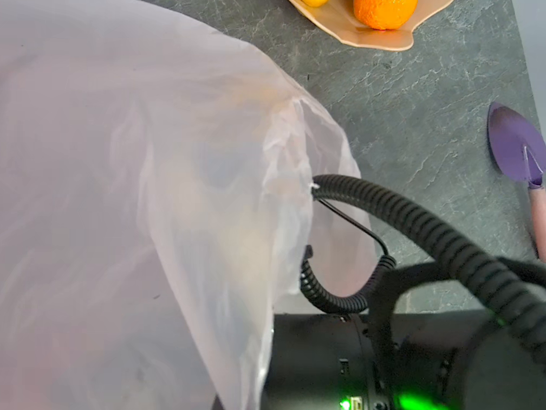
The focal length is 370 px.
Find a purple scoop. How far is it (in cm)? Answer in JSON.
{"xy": [519, 154], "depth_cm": 47.9}
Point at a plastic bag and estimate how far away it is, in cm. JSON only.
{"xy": [10, 167], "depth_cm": 26.5}
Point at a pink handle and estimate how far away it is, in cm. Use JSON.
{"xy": [545, 226], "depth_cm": 48.5}
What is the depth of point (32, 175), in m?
0.268
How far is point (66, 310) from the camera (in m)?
0.266
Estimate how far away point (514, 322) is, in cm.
7.3
